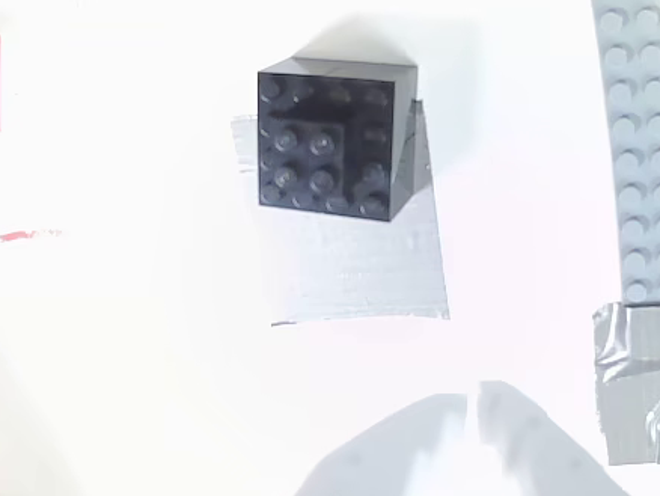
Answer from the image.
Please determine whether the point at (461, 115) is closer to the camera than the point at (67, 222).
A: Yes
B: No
A
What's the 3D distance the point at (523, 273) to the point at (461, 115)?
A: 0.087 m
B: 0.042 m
B
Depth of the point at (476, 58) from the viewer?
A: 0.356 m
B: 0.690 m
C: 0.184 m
C
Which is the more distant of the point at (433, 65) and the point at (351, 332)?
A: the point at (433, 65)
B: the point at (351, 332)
B
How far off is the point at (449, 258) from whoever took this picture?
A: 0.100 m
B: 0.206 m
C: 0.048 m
B
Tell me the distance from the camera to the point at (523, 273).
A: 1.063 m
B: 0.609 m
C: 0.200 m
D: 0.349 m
C
